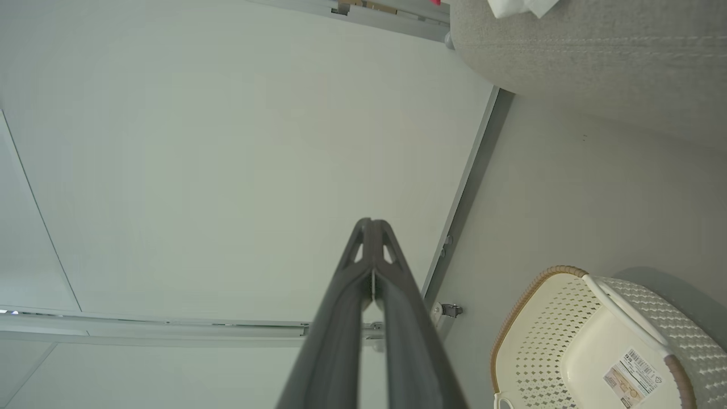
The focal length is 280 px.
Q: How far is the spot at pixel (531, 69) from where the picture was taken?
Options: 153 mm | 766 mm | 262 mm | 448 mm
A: 262 mm
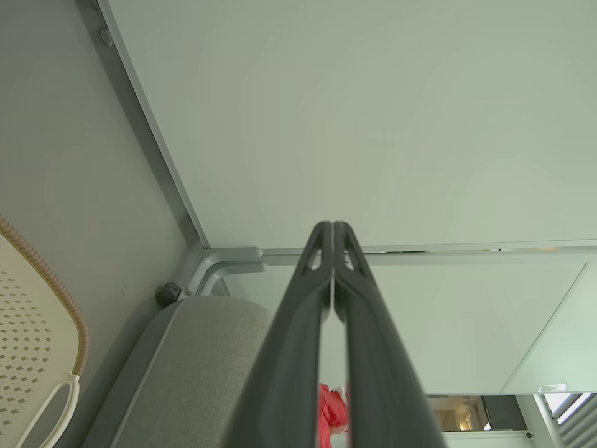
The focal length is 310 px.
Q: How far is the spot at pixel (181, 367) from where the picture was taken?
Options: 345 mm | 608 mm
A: 608 mm
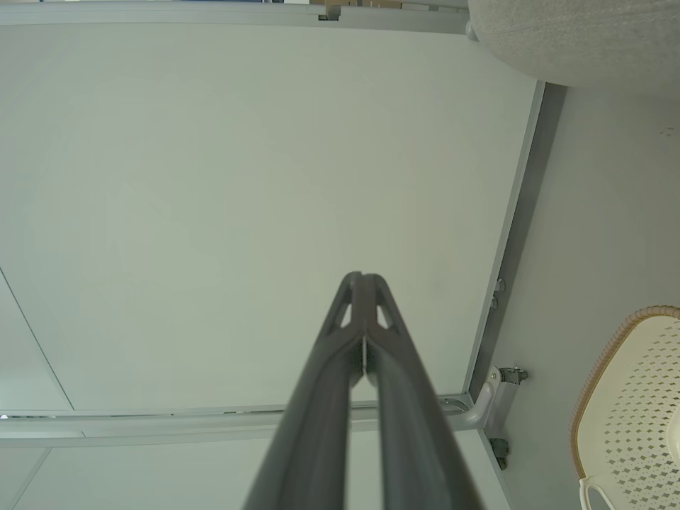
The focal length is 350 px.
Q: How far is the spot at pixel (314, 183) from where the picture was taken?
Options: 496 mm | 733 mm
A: 733 mm
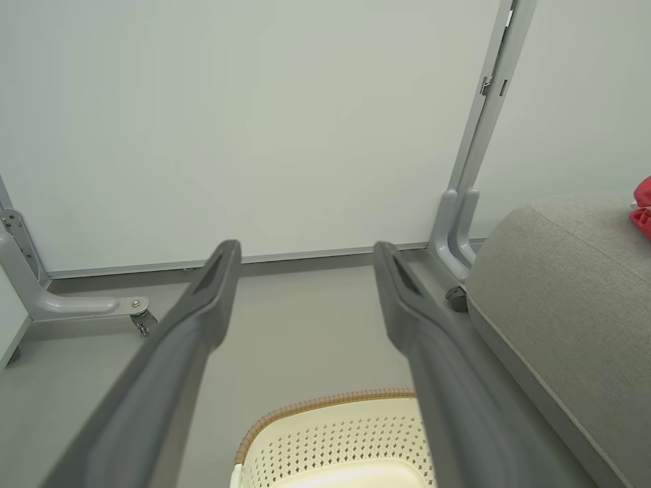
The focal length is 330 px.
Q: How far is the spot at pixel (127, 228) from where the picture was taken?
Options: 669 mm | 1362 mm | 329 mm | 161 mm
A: 669 mm
